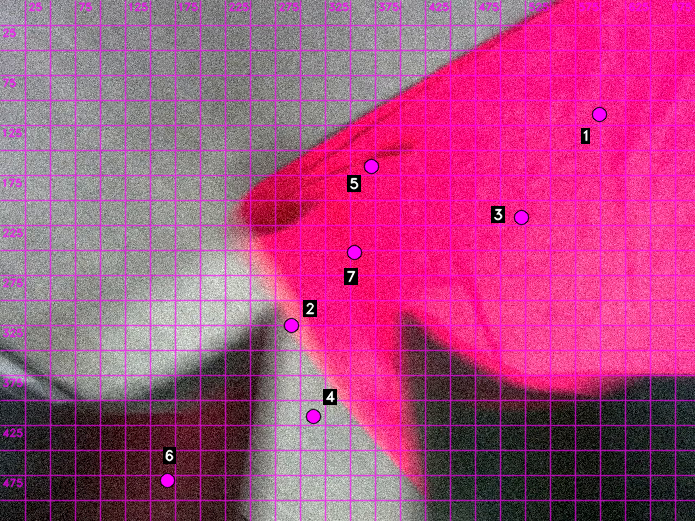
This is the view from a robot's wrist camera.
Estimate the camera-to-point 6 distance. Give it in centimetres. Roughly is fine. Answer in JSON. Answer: {"value_cm": 6}
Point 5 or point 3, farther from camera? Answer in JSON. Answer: {"value": "point 3"}
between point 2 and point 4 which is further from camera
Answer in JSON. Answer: {"value": "point 4"}
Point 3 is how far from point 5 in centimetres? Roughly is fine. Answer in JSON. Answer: {"value_cm": 10}
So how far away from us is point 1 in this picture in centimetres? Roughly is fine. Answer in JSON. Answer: {"value_cm": 23}
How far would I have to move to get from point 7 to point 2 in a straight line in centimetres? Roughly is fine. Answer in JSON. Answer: {"value_cm": 6}
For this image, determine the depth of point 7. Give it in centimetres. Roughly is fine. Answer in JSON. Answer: {"value_cm": 23}
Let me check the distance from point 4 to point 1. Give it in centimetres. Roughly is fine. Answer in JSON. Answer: {"value_cm": 25}
